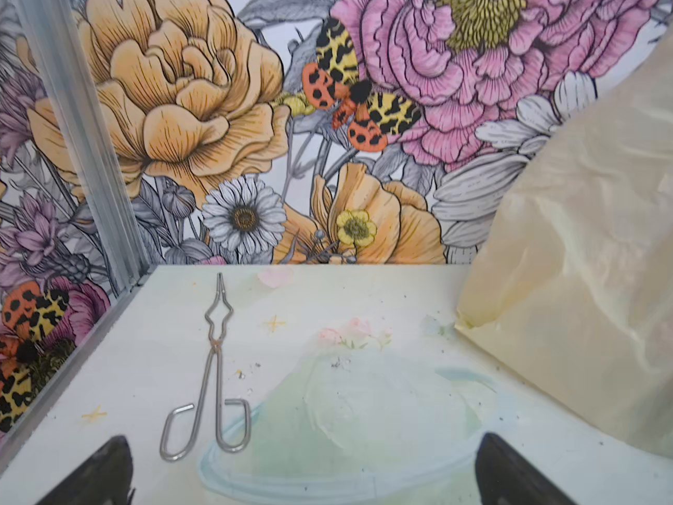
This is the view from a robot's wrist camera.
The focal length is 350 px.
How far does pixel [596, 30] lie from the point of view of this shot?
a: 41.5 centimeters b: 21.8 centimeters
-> a
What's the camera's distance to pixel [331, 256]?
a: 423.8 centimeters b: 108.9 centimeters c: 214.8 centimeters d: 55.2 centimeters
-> d
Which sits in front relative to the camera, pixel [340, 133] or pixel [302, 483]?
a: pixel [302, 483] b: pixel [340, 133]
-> a
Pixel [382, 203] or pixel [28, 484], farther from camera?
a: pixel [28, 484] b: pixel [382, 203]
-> b
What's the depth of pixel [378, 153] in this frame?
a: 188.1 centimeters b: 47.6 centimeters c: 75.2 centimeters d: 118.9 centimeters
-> b
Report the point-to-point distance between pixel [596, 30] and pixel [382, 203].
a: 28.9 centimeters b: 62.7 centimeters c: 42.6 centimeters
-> a
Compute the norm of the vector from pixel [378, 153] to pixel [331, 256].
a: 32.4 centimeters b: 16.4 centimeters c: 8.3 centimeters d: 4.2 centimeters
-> b
